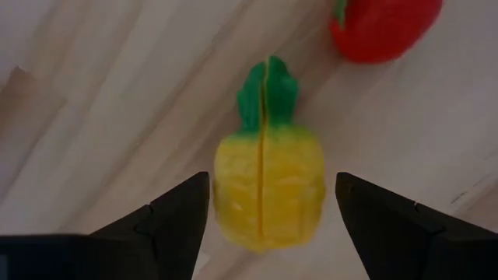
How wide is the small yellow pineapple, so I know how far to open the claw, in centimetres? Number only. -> 4.1
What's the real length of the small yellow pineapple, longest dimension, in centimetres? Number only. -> 7.4
